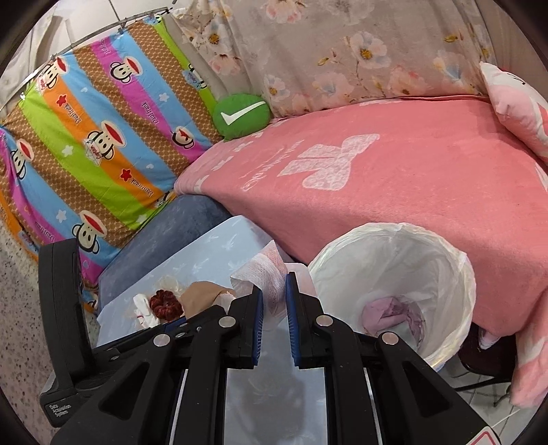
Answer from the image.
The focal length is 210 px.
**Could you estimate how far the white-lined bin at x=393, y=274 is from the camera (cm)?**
36.7

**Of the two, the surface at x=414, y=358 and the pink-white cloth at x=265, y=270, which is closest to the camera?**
surface at x=414, y=358

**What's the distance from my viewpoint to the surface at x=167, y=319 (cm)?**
35.6

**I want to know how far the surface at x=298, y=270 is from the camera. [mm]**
133

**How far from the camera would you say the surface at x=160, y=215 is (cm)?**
102.0

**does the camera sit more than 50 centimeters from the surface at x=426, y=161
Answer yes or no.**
No.

